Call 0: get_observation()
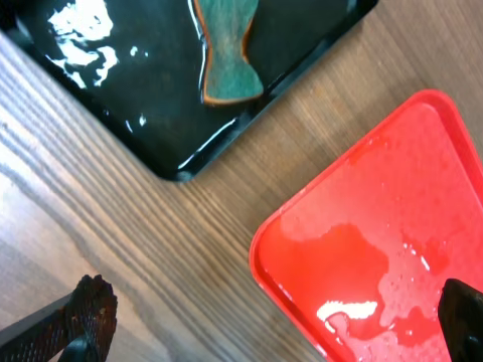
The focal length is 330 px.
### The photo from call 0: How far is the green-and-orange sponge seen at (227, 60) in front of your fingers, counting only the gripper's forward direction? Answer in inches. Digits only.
8.4

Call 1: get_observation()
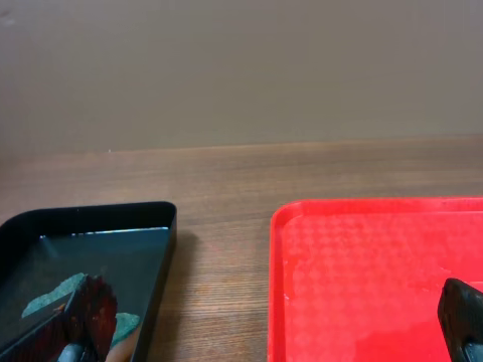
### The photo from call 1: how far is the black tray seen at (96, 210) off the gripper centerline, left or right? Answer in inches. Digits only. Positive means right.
-8.1

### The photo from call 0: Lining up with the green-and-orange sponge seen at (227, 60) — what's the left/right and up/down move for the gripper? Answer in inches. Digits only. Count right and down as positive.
-1.6, -1.7

